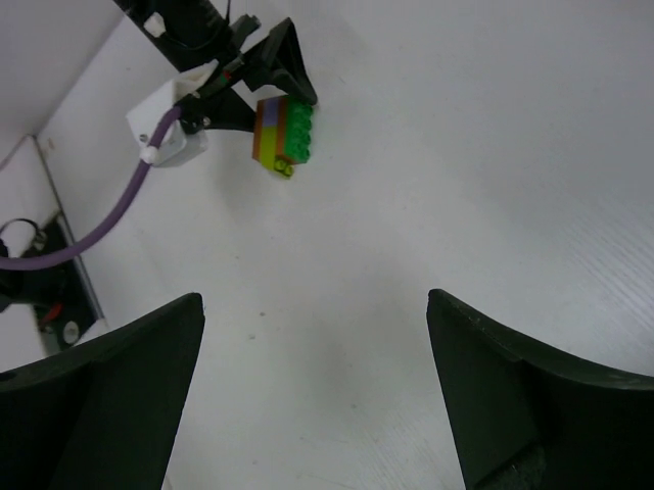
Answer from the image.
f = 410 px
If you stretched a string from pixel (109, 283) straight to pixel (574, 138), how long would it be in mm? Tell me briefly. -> The actual distance between pixel (109, 283) and pixel (574, 138) is close to 551 millimetres.
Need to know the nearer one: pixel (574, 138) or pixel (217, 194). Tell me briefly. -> In the comparison between pixel (574, 138) and pixel (217, 194), the closer to the camera is pixel (574, 138).
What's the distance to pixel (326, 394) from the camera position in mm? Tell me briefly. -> The distance between the lens and pixel (326, 394) is 370 millimetres.
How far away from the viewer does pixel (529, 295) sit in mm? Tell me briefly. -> The distance between the lens and pixel (529, 295) is 305 millimetres.
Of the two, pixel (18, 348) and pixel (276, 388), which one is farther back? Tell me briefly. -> Of pixel (18, 348) and pixel (276, 388), the more remote from the camera is pixel (18, 348).
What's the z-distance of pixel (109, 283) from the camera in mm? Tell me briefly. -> From where the picture was taken, pixel (109, 283) is about 538 millimetres away.
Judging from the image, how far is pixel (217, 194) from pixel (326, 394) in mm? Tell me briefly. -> The vector from pixel (217, 194) to pixel (326, 394) has a length of 256 millimetres.
